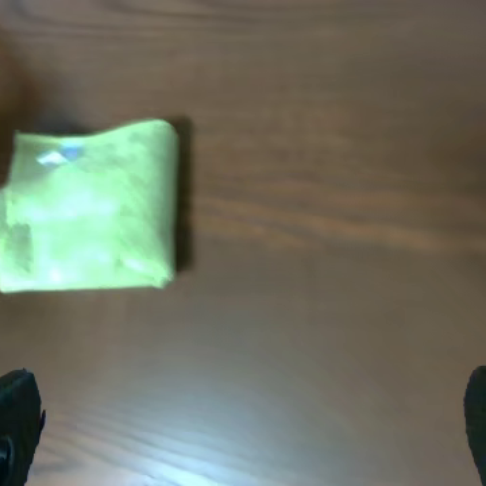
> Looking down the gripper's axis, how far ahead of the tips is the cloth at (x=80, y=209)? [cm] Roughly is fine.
24
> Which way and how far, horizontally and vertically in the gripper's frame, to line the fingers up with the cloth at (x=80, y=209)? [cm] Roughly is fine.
left: 13, down: 5
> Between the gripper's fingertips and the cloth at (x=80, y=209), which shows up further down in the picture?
the gripper's fingertips
